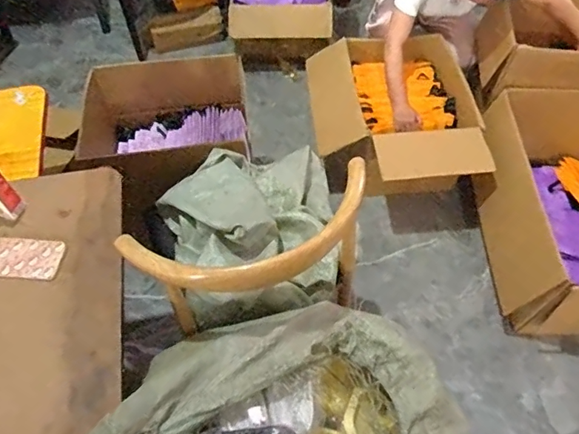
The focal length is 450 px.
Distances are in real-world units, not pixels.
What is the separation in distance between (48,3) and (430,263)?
6.576 feet

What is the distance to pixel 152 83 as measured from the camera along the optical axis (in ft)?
4.675

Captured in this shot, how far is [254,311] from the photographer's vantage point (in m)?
1.010

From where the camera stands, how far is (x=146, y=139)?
1.449m

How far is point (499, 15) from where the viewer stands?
156.2 cm

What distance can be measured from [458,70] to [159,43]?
129.9 cm

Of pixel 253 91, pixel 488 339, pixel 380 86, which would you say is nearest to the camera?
pixel 488 339

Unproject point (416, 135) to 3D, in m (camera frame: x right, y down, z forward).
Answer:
(0.407, -0.262, 1.444)

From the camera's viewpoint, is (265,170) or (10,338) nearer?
(10,338)

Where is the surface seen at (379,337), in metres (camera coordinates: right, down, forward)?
(0.176, 0.235, 0.880)

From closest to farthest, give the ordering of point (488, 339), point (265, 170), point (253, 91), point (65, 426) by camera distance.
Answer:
point (65, 426)
point (265, 170)
point (488, 339)
point (253, 91)

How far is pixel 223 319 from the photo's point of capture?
961 millimetres

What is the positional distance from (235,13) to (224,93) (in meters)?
0.650

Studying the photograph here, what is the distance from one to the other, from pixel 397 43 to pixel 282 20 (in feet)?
1.867

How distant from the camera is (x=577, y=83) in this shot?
4.884ft

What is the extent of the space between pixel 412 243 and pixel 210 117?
0.808 metres

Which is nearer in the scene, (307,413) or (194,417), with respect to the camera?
(194,417)

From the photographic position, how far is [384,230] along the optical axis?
163.2 cm

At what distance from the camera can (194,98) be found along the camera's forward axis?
144.8 cm

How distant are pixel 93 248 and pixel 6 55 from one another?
5.663 ft

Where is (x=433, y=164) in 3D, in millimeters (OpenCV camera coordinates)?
(451, -164, 1402)

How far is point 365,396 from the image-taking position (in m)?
0.892
